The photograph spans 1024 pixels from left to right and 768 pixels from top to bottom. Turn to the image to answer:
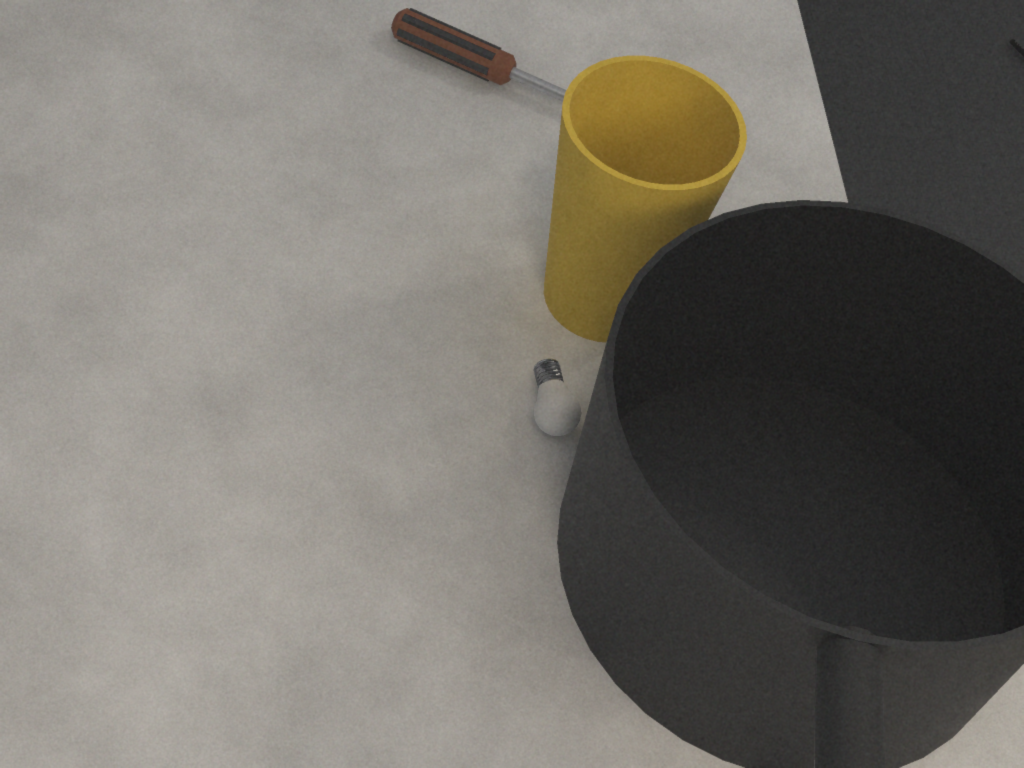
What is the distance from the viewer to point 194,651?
24.71 inches

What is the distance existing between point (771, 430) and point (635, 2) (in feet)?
0.936

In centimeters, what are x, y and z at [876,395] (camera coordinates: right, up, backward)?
(16.3, -0.5, -73.5)

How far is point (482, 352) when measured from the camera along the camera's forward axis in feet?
2.410

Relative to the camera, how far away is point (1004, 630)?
0.682 metres

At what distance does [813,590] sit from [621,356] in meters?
0.128

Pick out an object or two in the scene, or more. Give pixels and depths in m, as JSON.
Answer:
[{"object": "cup", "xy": [616, 210], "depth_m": 0.668}, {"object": "pot", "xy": [807, 484], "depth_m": 0.713}]

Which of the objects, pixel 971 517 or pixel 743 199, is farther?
pixel 743 199

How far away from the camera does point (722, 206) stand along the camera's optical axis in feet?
2.662

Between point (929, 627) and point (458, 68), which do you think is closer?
point (929, 627)

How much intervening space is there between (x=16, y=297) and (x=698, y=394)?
0.301 meters

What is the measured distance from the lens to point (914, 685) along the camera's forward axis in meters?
0.566

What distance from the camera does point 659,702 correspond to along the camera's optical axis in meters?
0.628

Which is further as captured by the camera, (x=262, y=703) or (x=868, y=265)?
(x=868, y=265)

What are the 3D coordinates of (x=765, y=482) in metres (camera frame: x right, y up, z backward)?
(0.109, -0.042, -0.710)

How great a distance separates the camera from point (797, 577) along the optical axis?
0.684 m

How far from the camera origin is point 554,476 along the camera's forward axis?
701mm

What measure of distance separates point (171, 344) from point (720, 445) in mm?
242
